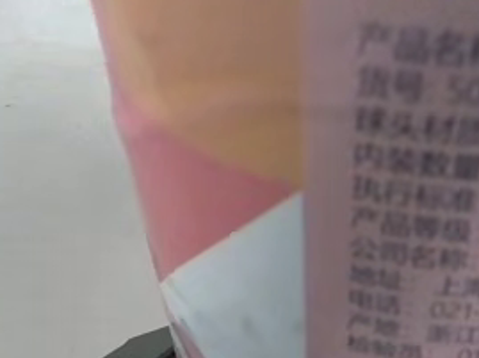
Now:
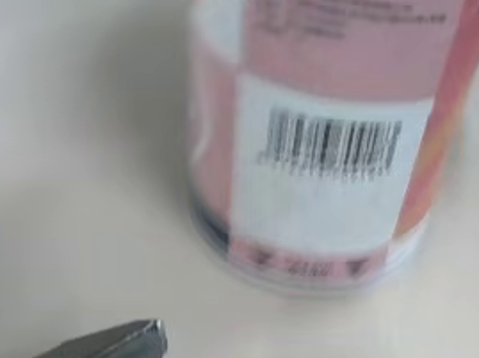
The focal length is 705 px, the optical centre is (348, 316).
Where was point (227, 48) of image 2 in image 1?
moved
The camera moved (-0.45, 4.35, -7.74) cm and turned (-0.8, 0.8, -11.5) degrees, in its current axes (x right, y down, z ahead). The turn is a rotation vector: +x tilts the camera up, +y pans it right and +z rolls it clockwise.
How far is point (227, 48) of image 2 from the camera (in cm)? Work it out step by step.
Match in image 1: it moved, so can't triangulate
Depth by eye ~ 13.1 cm
